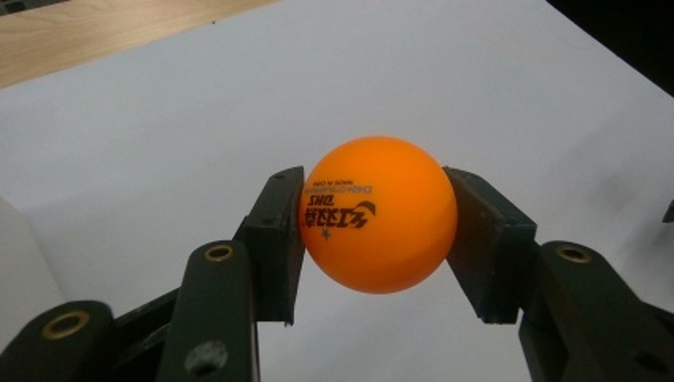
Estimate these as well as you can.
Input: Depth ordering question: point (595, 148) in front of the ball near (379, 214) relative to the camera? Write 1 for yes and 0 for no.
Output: 0
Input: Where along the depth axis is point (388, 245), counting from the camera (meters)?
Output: That's 0.077 meters.
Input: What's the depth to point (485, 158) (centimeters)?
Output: The camera is 30.4 centimeters from point (485, 158).
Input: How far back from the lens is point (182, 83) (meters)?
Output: I'd estimate 0.279 meters.
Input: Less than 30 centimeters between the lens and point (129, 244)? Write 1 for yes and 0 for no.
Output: 1
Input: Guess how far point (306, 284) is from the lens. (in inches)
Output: Looks like 8.9 inches.
